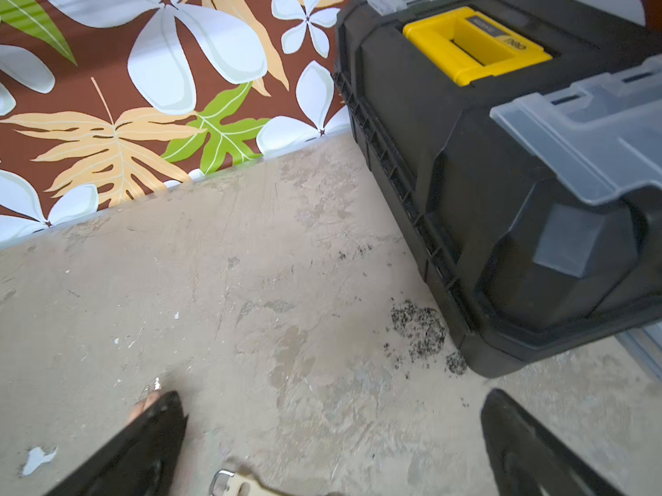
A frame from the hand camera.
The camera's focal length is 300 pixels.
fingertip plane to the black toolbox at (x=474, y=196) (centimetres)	11
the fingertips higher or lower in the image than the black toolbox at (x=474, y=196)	lower
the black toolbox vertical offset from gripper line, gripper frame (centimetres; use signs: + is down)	-3
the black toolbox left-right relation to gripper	right
